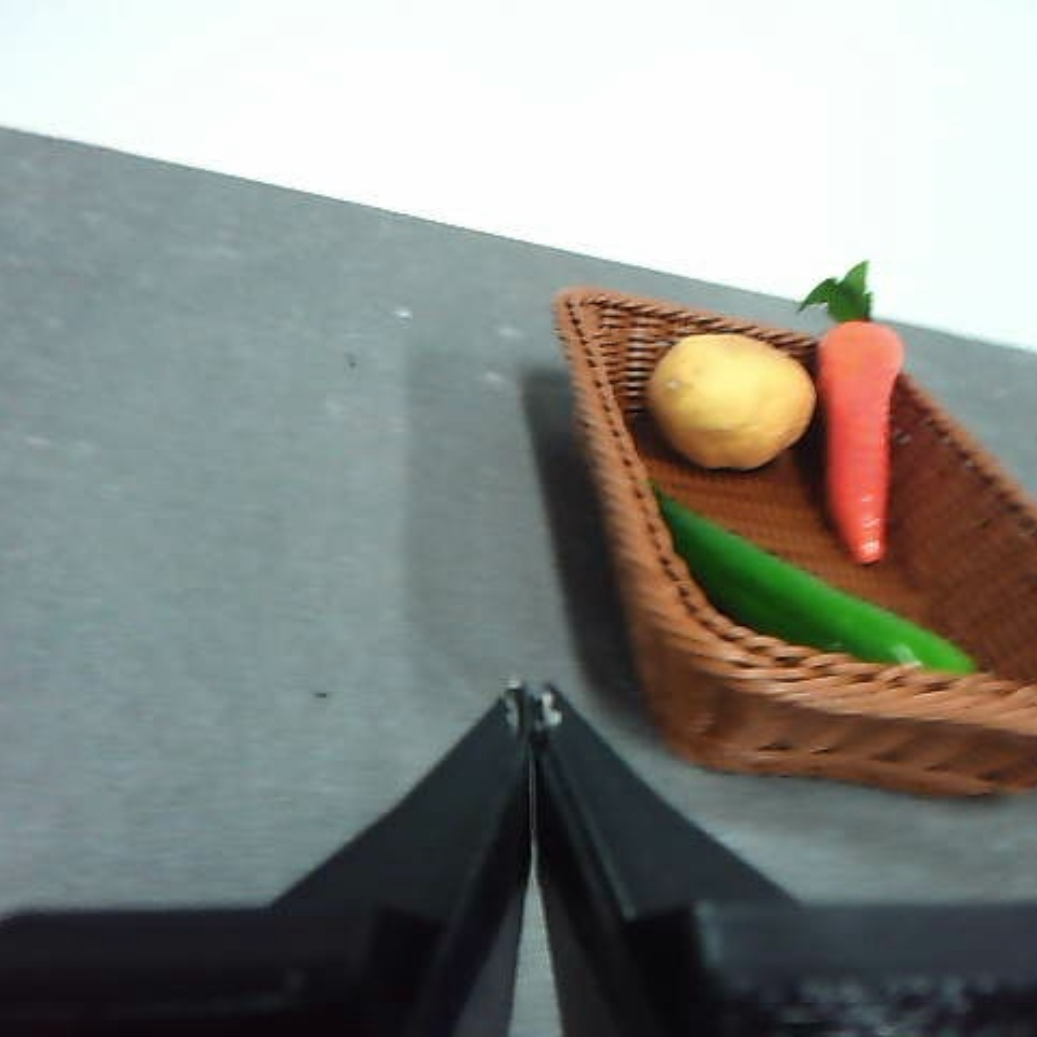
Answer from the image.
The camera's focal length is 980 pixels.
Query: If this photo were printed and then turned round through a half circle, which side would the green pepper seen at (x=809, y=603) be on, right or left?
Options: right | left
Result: left
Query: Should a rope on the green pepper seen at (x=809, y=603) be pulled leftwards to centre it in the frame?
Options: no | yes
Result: yes
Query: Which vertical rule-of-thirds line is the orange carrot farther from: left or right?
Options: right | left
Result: left
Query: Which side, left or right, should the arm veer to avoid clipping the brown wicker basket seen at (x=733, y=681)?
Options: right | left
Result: left
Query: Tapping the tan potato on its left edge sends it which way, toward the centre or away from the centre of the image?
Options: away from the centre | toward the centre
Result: away from the centre
